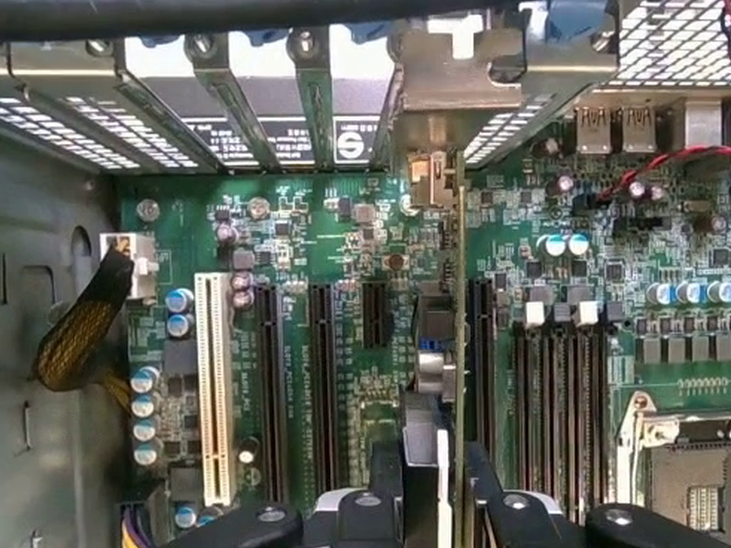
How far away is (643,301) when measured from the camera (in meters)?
0.234

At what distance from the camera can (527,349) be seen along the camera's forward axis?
22.9cm

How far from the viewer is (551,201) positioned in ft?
0.767

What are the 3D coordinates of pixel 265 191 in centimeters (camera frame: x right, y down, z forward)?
(-3.8, -3.2, 23.0)

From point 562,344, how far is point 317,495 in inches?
4.44

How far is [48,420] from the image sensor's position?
7.17 inches

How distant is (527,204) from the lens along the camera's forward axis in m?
0.233

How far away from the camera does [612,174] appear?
23.4 cm

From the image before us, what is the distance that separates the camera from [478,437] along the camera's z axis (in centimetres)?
22.5

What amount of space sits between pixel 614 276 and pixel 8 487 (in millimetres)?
220

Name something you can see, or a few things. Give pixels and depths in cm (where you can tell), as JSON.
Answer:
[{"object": "open CPU socket", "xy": [703, 489], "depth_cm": 23.3}, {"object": "gpu", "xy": [460, 292]}, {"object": "green motherboard", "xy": [621, 241], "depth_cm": 23.4}]

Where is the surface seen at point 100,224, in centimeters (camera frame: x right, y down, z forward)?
(-10.0, -1.9, 22.5)

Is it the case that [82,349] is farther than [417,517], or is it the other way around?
[82,349]

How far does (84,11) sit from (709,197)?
237 mm

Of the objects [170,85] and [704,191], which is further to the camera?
[704,191]

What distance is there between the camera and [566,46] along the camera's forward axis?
0.122m

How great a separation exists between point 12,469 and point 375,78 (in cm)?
14.3

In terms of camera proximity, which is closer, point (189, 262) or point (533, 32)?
point (533, 32)
